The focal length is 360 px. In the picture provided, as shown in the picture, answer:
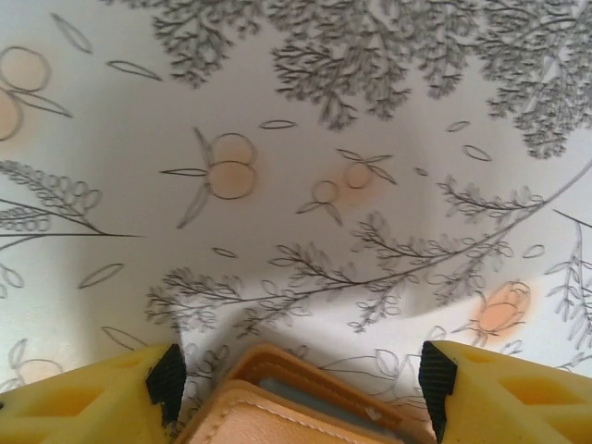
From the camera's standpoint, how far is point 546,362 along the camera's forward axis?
0.408 feet

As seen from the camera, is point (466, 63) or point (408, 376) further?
point (408, 376)

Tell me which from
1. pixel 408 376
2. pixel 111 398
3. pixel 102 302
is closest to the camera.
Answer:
pixel 111 398

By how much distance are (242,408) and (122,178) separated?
0.206 ft

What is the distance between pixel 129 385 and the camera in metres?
0.07

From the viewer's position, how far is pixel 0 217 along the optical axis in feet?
0.24

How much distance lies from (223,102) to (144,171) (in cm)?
2.3

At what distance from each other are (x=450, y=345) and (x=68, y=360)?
92 millimetres

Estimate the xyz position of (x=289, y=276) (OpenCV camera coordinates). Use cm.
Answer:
(-0.2, 1.4, 9.3)

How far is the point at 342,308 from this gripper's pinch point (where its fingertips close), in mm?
17

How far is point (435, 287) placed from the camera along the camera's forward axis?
0.341 feet

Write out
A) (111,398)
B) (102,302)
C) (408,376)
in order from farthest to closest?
1. (408,376)
2. (102,302)
3. (111,398)

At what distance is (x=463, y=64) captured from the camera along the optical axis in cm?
8.6

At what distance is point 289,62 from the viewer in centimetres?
7.7

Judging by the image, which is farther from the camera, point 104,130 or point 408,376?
point 408,376

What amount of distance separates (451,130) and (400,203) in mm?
22

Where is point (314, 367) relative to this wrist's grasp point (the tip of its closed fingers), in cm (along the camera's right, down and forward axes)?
(0.3, 0.6, 0.9)

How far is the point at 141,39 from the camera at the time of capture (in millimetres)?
70

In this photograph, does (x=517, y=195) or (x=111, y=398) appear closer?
(x=111, y=398)

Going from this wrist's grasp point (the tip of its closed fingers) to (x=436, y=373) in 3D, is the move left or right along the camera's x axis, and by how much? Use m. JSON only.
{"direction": "right", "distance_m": 0.031}

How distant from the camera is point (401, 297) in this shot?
102 mm

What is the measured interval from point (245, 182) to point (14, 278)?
5.5cm

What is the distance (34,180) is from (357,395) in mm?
99

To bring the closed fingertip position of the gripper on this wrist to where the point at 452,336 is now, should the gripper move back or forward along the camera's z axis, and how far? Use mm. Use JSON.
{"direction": "forward", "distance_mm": 18}

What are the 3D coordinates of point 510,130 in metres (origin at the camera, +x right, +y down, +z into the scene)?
(0.056, -0.024, 0.094)

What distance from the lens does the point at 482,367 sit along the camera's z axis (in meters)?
0.07

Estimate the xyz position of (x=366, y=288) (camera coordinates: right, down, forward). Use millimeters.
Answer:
(19, 18, 99)
